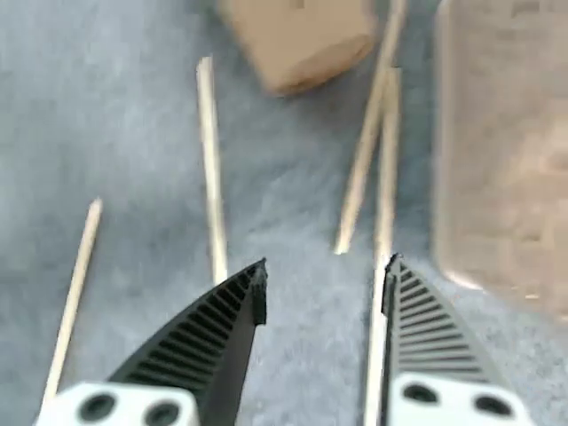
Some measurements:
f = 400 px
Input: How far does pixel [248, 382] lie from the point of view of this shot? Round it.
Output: It's 21 cm away.
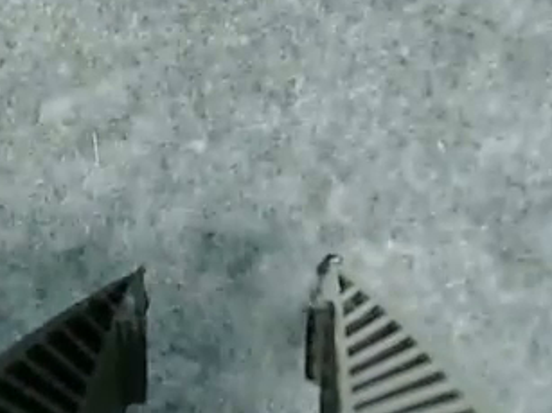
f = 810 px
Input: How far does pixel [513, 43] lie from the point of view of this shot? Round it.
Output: It's 13 cm away.
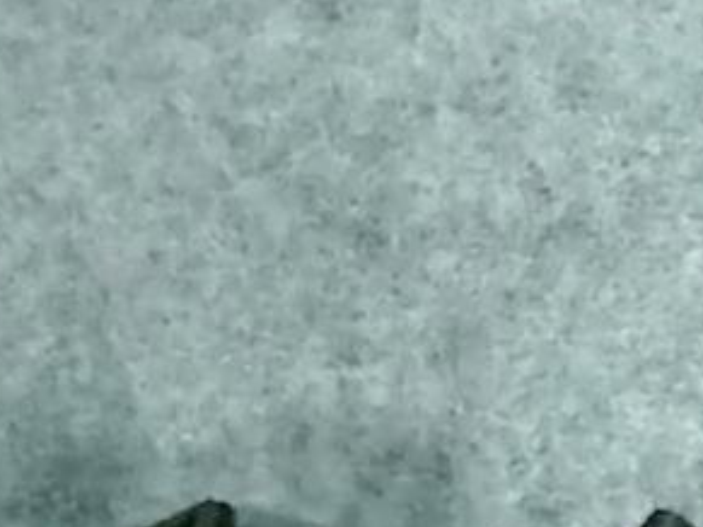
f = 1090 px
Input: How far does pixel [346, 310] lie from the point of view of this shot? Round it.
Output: It's 15 cm away.
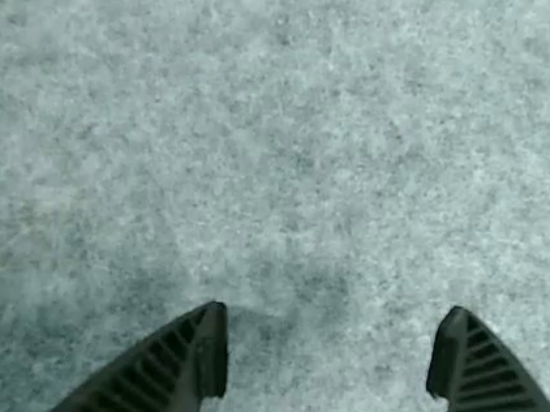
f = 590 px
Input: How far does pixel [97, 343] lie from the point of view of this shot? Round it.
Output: It's 13 cm away.
